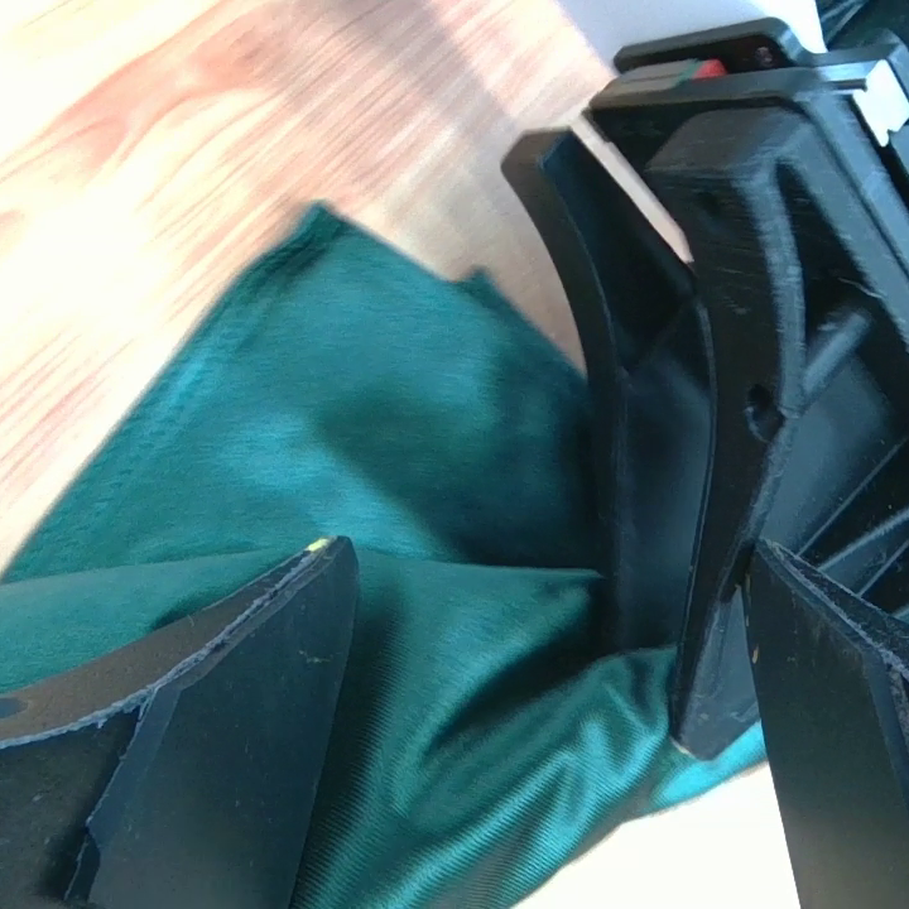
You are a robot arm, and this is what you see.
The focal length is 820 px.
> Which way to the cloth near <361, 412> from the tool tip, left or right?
Left.
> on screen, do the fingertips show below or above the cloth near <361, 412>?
Below.
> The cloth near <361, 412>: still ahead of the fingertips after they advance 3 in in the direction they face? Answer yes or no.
No.
